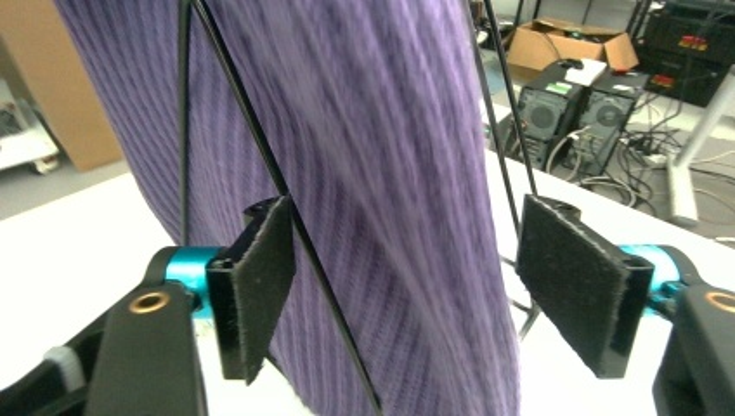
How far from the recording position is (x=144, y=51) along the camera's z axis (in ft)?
0.45

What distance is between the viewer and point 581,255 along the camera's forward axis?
74mm

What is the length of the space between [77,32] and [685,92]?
2.81m

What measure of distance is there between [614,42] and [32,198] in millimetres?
2985

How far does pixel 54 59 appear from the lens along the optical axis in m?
1.42

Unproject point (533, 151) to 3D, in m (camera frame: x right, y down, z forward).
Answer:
(0.619, -0.211, 1.399)

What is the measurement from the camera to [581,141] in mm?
1459

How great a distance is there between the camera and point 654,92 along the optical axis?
224.0 cm

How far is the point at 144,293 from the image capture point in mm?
65

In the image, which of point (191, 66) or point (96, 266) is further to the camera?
point (96, 266)

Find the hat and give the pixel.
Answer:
[364, 130]

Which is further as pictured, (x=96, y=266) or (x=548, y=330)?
(x=96, y=266)

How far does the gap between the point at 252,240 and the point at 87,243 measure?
0.35 meters

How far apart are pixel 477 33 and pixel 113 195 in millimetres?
2880

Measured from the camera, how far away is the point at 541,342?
0.726 feet

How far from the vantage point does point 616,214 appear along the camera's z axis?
13.00 inches

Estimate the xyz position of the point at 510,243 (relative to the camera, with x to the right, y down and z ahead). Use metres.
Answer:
(0.110, 0.027, 0.289)

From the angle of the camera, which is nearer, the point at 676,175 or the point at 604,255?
the point at 604,255
